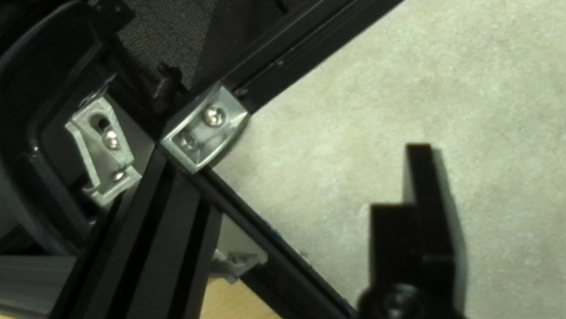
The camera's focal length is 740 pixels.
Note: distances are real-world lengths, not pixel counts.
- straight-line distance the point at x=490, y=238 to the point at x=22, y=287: 20 centimetres
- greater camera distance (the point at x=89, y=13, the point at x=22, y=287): the point at x=89, y=13
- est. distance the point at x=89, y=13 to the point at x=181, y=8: 82 centimetres
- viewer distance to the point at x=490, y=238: 34 centimetres
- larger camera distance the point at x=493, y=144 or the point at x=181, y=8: the point at x=181, y=8
